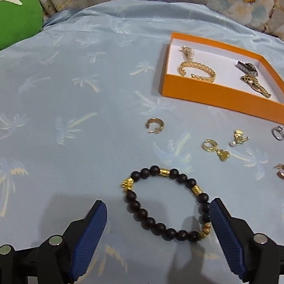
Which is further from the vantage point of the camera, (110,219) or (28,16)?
(28,16)

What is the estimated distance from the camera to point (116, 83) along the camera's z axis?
24.2 centimetres

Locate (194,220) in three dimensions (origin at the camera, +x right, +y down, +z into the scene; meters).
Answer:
(0.038, 0.057, 0.126)

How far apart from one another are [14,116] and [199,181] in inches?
8.45

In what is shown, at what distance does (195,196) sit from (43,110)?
0.18m

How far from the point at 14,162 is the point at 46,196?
0.05m

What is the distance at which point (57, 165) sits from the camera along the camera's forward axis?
0.15 metres

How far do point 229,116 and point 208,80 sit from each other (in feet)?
0.25

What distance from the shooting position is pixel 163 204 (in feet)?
0.44

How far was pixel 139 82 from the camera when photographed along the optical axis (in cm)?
24.9

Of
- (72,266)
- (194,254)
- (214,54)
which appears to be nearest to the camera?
(72,266)

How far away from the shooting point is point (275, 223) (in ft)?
0.40

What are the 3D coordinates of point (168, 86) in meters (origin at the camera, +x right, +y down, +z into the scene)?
(0.031, -0.066, 0.217)

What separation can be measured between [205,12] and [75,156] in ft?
1.54

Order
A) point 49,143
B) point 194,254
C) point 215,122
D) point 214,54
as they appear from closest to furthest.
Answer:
point 194,254, point 49,143, point 215,122, point 214,54

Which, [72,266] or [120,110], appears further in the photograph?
[120,110]

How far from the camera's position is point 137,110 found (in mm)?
207

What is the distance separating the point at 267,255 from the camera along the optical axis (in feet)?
0.18

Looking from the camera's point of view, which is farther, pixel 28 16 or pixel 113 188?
pixel 28 16

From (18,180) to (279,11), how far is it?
29.01 inches

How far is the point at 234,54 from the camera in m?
0.34

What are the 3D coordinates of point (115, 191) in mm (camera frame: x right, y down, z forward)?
(-20, 37, 140)

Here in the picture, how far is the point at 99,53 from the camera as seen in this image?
1.027ft
